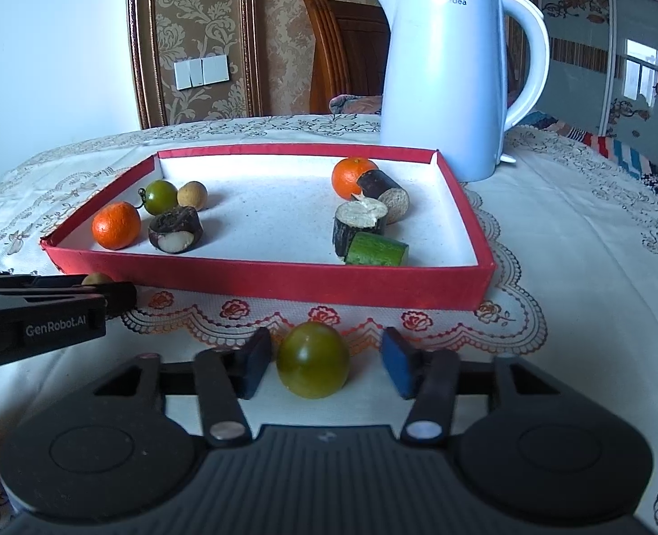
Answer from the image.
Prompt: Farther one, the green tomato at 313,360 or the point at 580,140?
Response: the point at 580,140

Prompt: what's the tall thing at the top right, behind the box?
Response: a light blue pitcher or kettle

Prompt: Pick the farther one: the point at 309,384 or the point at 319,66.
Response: the point at 319,66

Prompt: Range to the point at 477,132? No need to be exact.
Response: 13 inches

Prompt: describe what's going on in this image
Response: A black gripper is positioned around a round green fruit on a table covered with an embroidered white cloth, in front of a shallow tray of produce.

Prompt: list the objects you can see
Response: A pitcher, a red-rimmed box lid with small fruits and cut vegetable pieces, a round green fruit, a patterned tablecloth, and black grippers.

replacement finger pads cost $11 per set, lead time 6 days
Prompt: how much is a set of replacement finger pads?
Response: A set of replacement finger pads costs $11.

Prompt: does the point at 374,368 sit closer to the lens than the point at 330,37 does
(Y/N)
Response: Y

